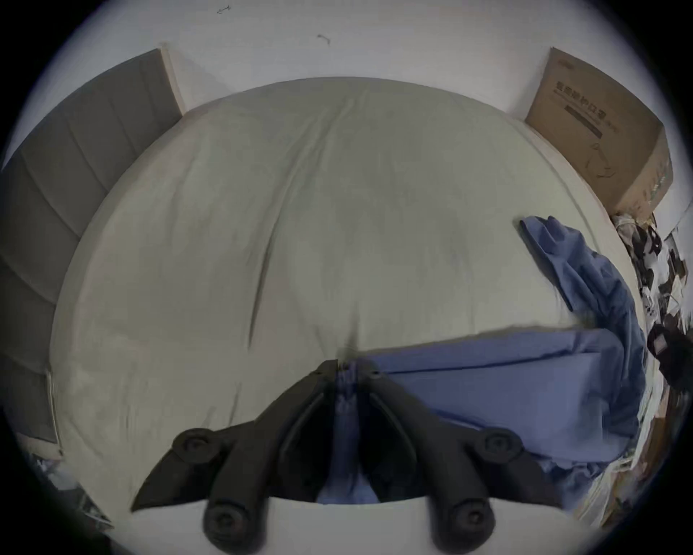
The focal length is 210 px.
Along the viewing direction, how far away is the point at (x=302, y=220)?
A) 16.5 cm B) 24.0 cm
A) 16.5 cm
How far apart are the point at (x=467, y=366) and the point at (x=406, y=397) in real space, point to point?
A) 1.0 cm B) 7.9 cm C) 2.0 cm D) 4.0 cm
B) 7.9 cm
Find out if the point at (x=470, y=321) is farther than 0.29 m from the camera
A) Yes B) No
B) No
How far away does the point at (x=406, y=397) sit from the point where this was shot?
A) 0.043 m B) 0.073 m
B) 0.073 m
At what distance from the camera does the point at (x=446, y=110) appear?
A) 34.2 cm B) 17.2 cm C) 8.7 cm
A) 34.2 cm
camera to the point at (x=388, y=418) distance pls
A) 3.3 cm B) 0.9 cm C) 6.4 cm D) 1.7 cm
C) 6.4 cm
